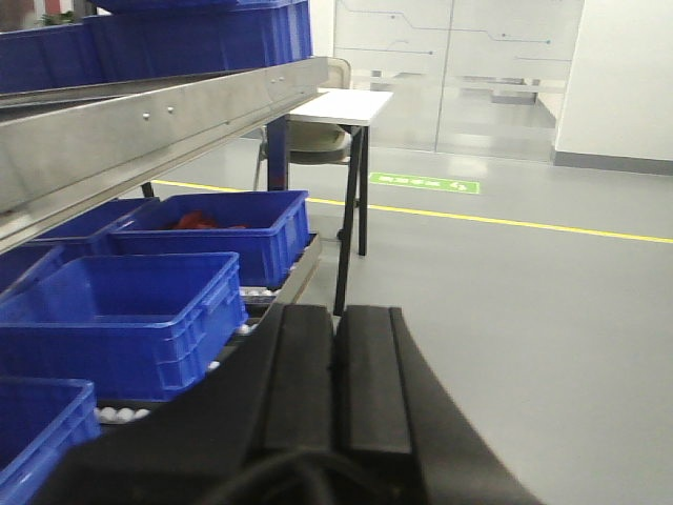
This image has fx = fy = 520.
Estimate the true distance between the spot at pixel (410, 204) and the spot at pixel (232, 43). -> The straight-line distance between the spot at pixel (410, 204) and the spot at pixel (232, 43) is 6.7 feet.
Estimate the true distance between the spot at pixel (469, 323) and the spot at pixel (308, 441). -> The straight-line distance between the spot at pixel (469, 323) and the spot at pixel (308, 441) is 6.2 feet.
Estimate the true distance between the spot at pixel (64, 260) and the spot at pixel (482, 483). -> The straight-line distance between the spot at pixel (64, 260) and the spot at pixel (482, 483) is 4.6 feet.
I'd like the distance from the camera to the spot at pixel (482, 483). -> The camera sees the spot at pixel (482, 483) at a depth of 0.2 feet.
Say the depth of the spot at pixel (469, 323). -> From the viewpoint of this photo, the spot at pixel (469, 323) is 6.1 feet away.
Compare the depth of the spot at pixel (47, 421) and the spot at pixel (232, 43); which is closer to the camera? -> When the spot at pixel (47, 421) and the spot at pixel (232, 43) are compared by distance to the camera, the closer is the spot at pixel (47, 421).
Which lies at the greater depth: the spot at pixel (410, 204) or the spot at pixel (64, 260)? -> Looking at the spot at pixel (410, 204) and the spot at pixel (64, 260), the one further back is the spot at pixel (410, 204).
